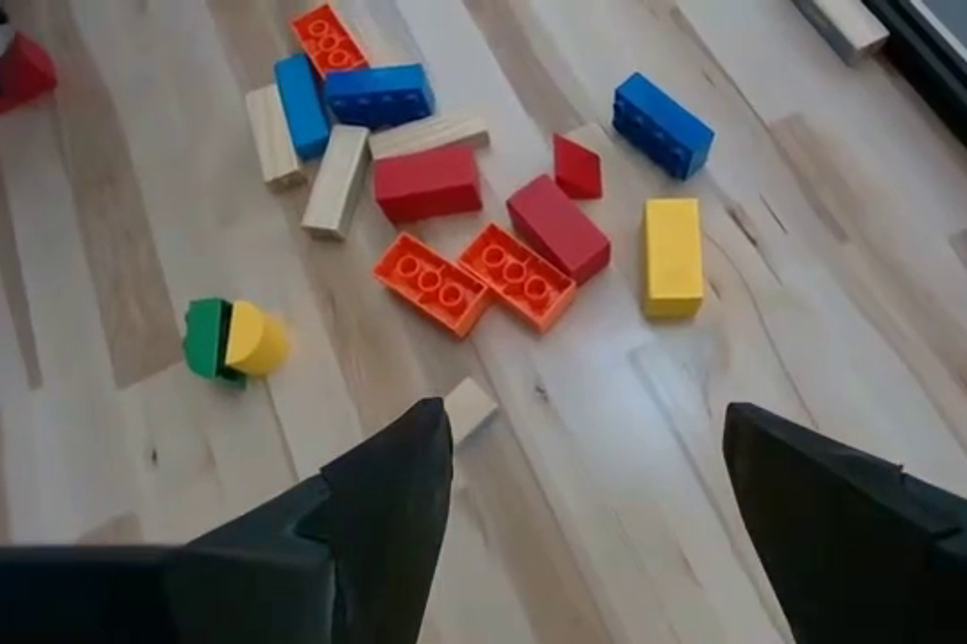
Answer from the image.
Input: To place the plain tan wooden block at (328, 213) at the red block at (556, 229), which direction across the image would it travel, left or right?
Output: Right
Input: To get the plain tan wooden block at (328, 213) over to the yellow block at (676, 278), would it have to go right or left in the image?
Output: Right
Input: Does the plain tan wooden block at (328, 213) come in narrower than 64 millimeters?
Output: Yep
Input: Does the yellow block at (676, 278) stay within the width that fits between gripper fingers opened to 10 millimeters?
Output: Nope
Input: I need to know whether the red block at (556, 229) is too wide for fingers that open to 20 millimeters. Is it?
Output: Yep
